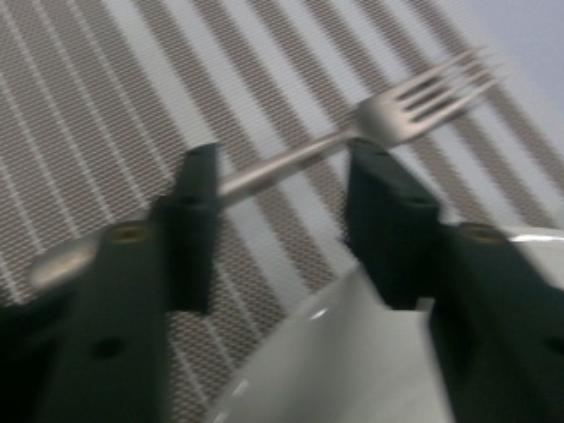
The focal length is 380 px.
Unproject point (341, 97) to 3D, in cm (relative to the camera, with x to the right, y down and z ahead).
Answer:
(2.5, -4.8, 16.3)

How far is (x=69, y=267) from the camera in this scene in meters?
0.125

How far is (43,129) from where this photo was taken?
13.9 cm

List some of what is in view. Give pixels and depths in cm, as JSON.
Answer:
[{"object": "woven striped placemat", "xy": [0, 133], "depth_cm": 13.6}, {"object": "glossy white plate", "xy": [326, 351], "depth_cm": 10.2}, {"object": "fork", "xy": [379, 113], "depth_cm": 16.3}]

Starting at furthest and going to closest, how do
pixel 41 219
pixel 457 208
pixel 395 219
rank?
1. pixel 457 208
2. pixel 41 219
3. pixel 395 219

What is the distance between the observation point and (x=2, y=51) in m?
0.145

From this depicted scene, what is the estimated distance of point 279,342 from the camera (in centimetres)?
9.8

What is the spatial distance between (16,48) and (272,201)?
12.0cm

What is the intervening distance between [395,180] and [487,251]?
0.025 metres

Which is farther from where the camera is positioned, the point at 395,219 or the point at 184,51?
the point at 184,51

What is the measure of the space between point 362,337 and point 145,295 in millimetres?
65

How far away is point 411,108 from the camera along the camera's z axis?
0.166 metres

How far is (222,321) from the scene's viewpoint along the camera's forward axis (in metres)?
0.131

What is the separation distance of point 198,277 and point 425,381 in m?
0.078

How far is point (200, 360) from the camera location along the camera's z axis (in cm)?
12.6

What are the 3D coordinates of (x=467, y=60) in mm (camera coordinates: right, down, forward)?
(84, -68, 178)

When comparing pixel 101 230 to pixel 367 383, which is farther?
pixel 101 230

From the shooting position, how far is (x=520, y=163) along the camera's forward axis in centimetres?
16.7
